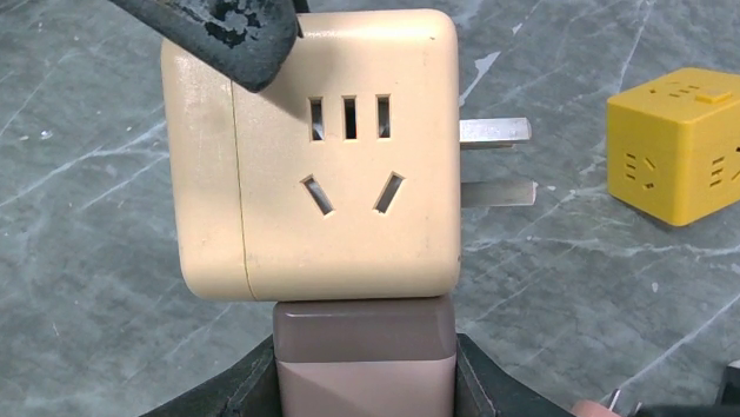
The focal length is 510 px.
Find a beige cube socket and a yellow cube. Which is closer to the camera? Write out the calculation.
Beige cube socket: at (314, 163), depth ≈ 9.7 cm
Yellow cube: at (688, 121), depth ≈ 23.9 cm
Depths: 9.7 < 23.9
Closer to the camera: beige cube socket
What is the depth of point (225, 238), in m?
0.100
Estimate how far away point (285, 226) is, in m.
0.099
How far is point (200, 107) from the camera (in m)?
0.096
